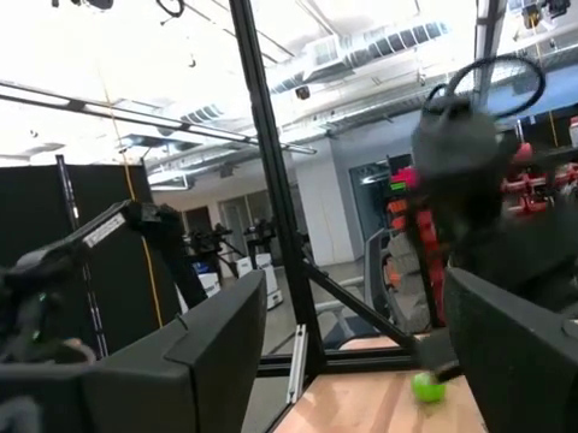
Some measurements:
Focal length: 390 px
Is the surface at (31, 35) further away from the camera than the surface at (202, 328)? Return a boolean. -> True
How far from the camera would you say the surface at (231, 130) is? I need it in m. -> 4.97 metres
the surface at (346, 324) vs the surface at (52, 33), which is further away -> The surface at (52, 33)
